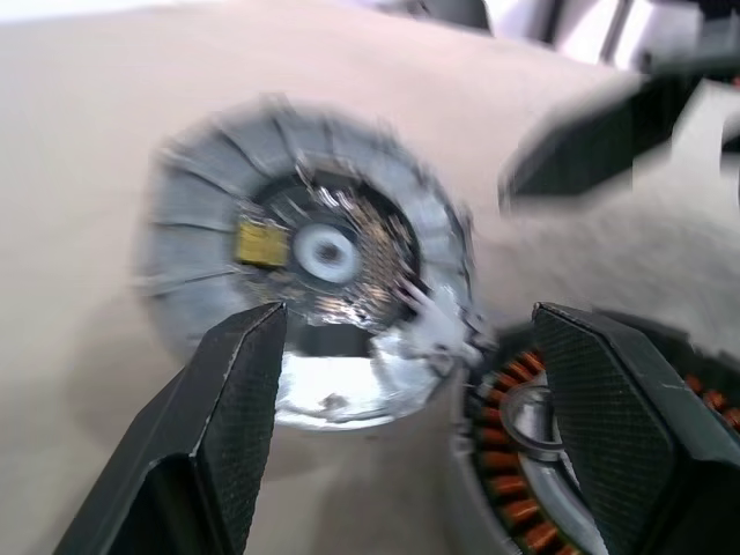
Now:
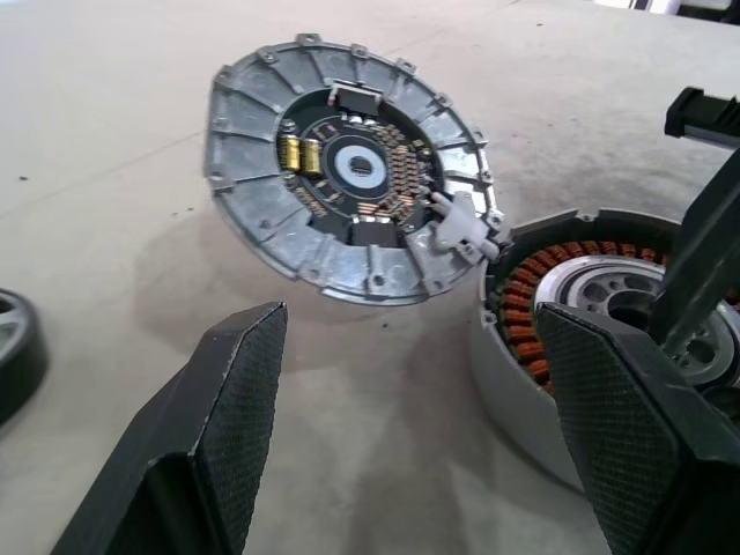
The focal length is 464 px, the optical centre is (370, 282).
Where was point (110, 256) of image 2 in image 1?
[41, 325]
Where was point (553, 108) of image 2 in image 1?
hidden
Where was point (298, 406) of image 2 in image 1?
hidden
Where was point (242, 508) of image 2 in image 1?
on the gripper
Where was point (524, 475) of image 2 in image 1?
out of view
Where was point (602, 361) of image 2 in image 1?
on the gripper
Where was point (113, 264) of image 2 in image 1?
[44, 336]
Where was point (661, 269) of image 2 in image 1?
hidden
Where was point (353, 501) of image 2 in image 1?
out of view
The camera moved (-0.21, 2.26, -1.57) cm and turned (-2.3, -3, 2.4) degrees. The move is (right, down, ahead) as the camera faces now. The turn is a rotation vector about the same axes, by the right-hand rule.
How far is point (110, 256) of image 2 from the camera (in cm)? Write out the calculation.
In image 1: (41, 325)
Lens distortion: small
Without the rotation = (41, 325) rotated by (2.3, 3, -2.4) degrees = (79, 318)
Parallax in y = 318 - 256 = 62 px
Pixels from centre = 318 - 282 = 36 px
Depth = (focal length × move down - pixels from centre × move ahead) / parallax = (464 × 2.26 - 36 × (-1.57)) / 62 = (1048.64 - (-56.52)) / 62 = 1105.16 / 62 = 17.8 cm
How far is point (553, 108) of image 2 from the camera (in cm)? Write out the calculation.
In image 1: hidden, so can't triangulate
Depth by eye ≈ 28.2 cm
